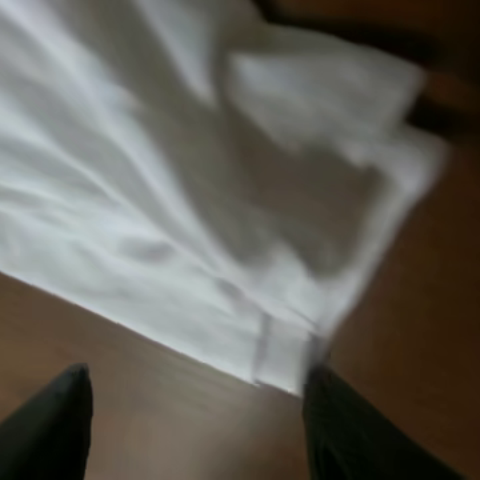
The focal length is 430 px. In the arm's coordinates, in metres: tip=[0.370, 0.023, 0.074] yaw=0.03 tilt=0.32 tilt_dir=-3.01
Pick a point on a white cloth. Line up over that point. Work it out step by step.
White cloth: at (156, 151)
Going straight down, the gripper lands at: (268, 238)
Gap right in the image ≈ -0.044 m
Gap up in the image ≈ 0.030 m
Image right, in the arm's axes = (cos(yaw), sin(yaw)) = (cos(0.03), sin(0.03)) = (1.000, 0.030)
Image up, in the arm's axes = (-sin(yaw), cos(yaw)) = (-0.030, 1.000)
Move = gap right × image right + gap up × image up = -0.044 × (1.000, 0.030) + 0.030 × (-0.030, 1.000) = (-0.045, 0.029) m
Goal = tip + move = (0.370, 0.023) + (-0.045, 0.029) = (0.325, 0.052) m
Distance to move = √((-0.045)² + 0.029²) = 0.054 m
Lined up before moving (within 0.02 m)? 0.054 ≥ 0.02, so no
